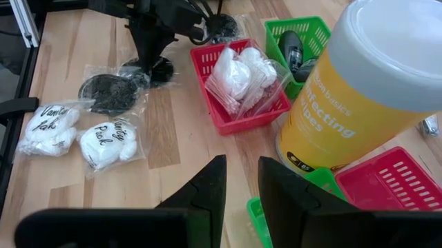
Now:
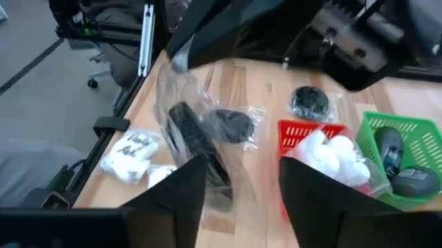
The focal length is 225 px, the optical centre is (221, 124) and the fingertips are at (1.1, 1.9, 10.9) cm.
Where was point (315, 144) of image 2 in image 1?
[227, 61]
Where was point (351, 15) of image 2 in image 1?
out of view
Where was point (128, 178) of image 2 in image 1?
[56, 150]
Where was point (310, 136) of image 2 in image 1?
[221, 55]
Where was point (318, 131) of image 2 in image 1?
[227, 49]
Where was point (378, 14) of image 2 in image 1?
out of view
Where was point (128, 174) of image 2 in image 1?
[54, 146]
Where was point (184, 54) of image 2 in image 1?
out of view
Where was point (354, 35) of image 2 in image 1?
out of view
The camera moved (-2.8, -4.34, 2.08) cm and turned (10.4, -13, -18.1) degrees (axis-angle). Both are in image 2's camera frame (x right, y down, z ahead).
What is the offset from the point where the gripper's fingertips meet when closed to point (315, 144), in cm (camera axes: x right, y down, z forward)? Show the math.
In image 1: (227, 61)
Lens distortion: small
Without the rotation = (227, 61) rotated by (-10.4, 13, 18.1) degrees = (291, 114)
Parallax in y = 114 - 144 = -30 px
Pixels from centre = 114 - 124 = -10 px
Depth = (focal length × move down - pixels from centre × move ahead) / parallax = (225 × (-4.34) - (-10) × 2.08) / (-30) = (-976.5 - (-20.8)) / (-30) = -955.7 / (-30) = 31.9 cm
Right of the camera = (x - centre x) × depth / focal length = (315 - 221) × 31.9 / 225 = 13.3 cm
Down from the camera = (y - centre y) × depth / focal length = (144 - 124) × 31.9 / 225 = 2.8 cm
Offset = (right, down, depth) - fingertips = (13.3, 2.8, 31.9) - (1.1, 1.9, 10.9) = (12.2, 0.9, 21.0) cm
Would the fingertips close on that exact spot? no
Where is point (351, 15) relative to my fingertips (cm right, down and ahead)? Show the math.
In image 1: out of view, so can't triangulate
Depth by eye ≈ 12.3 cm
Right of the camera ≈ 7.2 cm
Down from the camera ≈ -6.1 cm
Offset = (right, down, depth) - fingertips = (7.2, -6.1, 12.3) - (1.1, 1.9, 10.9) = (6.1, -8.0, 1.4) cm
Would the fingertips close on that exact spot? no
